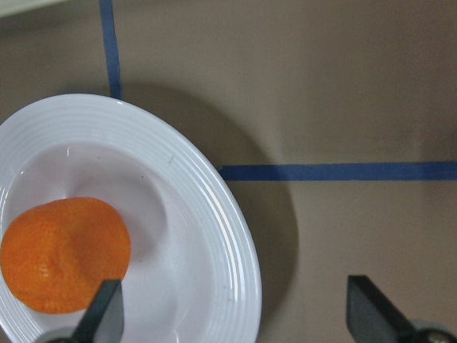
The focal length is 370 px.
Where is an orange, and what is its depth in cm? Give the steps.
Position in the image: (65, 245)
Edge pixels: (50, 203), (81, 308)
Size in the image = √((81 − 50)² + (308 − 203)²) = 109 px
Physical size ≈ 6.4 cm
Depth = focal length × physical size ÷ size in the image = 370 × 6.4 ÷ 109 = 21.7 cm
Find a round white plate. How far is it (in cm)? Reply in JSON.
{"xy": [192, 287], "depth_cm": 24.0}
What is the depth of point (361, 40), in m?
0.190
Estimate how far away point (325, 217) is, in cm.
21.4
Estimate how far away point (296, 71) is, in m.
0.204
